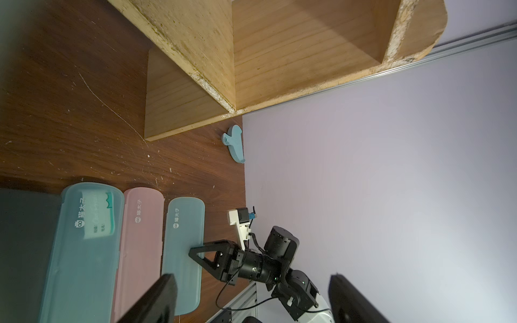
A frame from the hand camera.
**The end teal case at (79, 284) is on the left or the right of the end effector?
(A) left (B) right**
(A)

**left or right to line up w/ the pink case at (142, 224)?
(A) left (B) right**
(A)

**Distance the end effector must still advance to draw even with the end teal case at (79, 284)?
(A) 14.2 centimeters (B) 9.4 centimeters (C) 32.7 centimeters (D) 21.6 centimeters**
(B)

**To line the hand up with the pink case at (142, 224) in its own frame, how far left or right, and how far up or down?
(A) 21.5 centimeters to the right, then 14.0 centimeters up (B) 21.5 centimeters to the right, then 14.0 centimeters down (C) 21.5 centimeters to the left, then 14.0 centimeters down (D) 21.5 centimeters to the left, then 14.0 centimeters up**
(C)

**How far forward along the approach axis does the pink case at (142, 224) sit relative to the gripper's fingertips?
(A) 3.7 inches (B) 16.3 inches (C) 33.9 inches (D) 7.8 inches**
(D)

